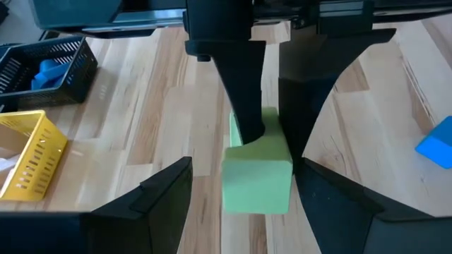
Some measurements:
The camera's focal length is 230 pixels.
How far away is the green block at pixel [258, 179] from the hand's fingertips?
1.0 cm
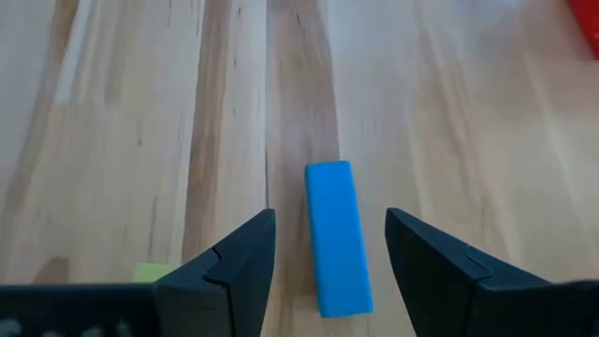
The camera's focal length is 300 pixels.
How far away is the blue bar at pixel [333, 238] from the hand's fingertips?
4.1 cm
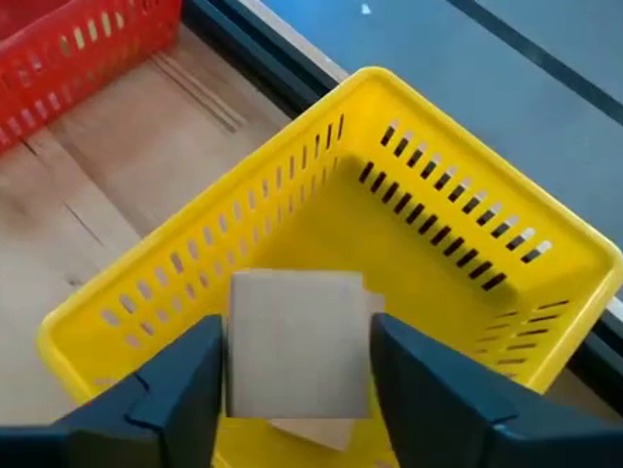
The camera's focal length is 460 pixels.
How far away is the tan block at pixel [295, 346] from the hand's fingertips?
1.3 cm
